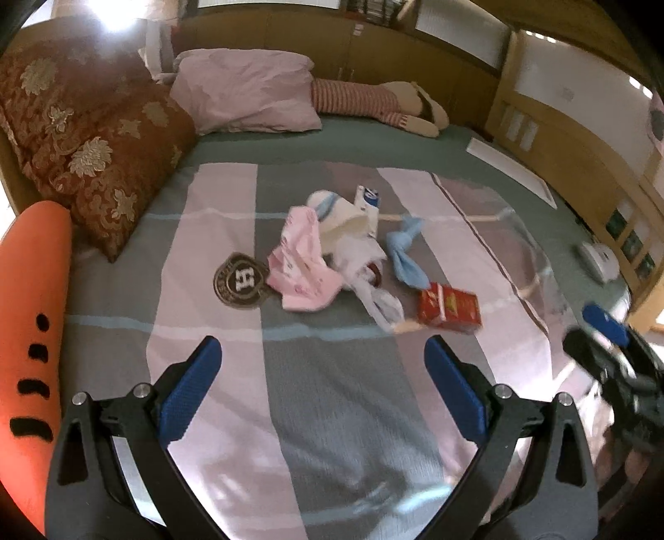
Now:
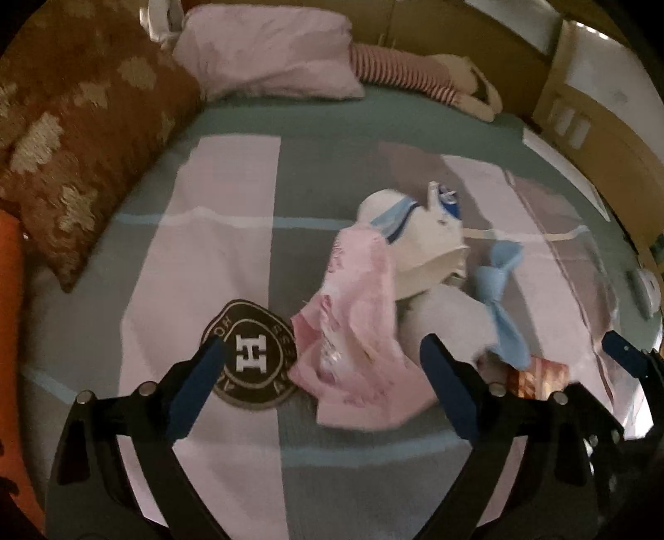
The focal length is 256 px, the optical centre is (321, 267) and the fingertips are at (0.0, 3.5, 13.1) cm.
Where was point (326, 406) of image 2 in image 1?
[287, 297]
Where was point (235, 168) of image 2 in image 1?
[228, 185]
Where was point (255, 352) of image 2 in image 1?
[247, 276]
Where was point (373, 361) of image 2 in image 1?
[310, 268]
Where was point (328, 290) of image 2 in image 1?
[285, 235]
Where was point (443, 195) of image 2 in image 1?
[367, 193]
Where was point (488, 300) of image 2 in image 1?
[394, 250]
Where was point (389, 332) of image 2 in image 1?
[317, 254]
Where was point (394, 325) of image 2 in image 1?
[320, 250]
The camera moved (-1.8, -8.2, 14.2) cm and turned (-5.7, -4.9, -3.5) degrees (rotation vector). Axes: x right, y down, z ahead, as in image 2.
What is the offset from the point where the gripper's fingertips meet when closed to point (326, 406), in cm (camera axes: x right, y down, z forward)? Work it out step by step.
Match in image 1: (287, 297)
Lens distortion: too large to triangulate
Depth by eye ≈ 13.8 cm
Right of the camera ≈ 0.3 cm
Down from the camera ≈ 8.4 cm
Offset = (right, down, depth) - fingertips = (0.3, 8.4, 13.8) - (0.0, 3.5, 13.1) = (0.3, 4.9, 0.7) cm
Between the fingers? no
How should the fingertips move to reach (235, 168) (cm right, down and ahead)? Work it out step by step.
Match in image 1: (228, 185)
Lens distortion: too large to triangulate
Depth by eye ≈ 29.2 cm
Right of the camera ≈ -10.8 cm
Down from the camera ≈ -12.4 cm
Offset = (right, down, depth) - fingertips = (-10.8, -12.4, 29.2) - (0.0, 3.5, 13.1) = (-10.8, -15.9, 16.1) cm
Between the fingers? no
